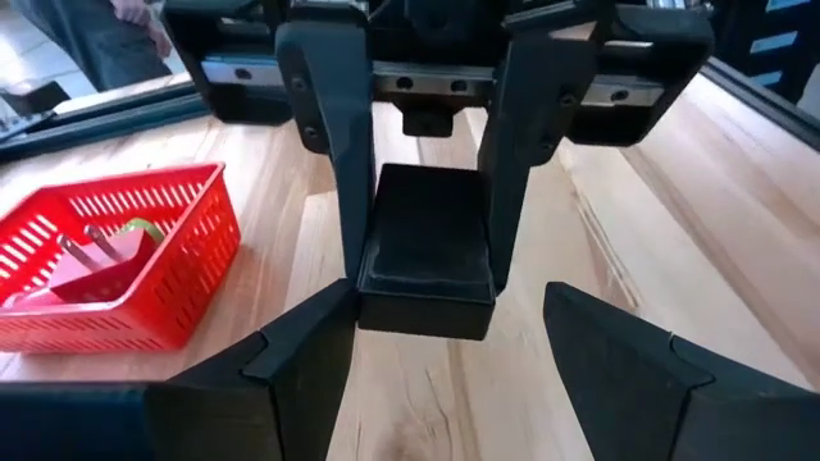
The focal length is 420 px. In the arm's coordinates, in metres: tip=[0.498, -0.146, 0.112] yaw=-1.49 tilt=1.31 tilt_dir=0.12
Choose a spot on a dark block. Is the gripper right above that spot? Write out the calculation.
Dark block: at (426, 277)
Going straight down, the gripper lands at: (451, 305)
Offset right in the image ~ -0.005 m
Offset up in the image ~ 0.000 m
Image right, in the arm's axes = (cos(yaw), sin(yaw)) = (cos(-1.49), sin(-1.49)) = (0.081, -0.997)
Image up, in the arm's axes = (-sin(yaw), cos(yaw)) = (0.997, 0.081)
Move = offset right * image right + offset up * image up = -0.005 * (0.081, -0.997) + 0.000 * (0.997, 0.081) = (0.000, 0.005) m
Goal = tip + move = (0.498, -0.146) + (0.000, 0.005) = (0.498, -0.141) m
Length of the move = sqrt(0.000**2 + 0.005**2) = 0.005 m
Lined up (within 0.02 m)? 0.005 < 0.02, so yes
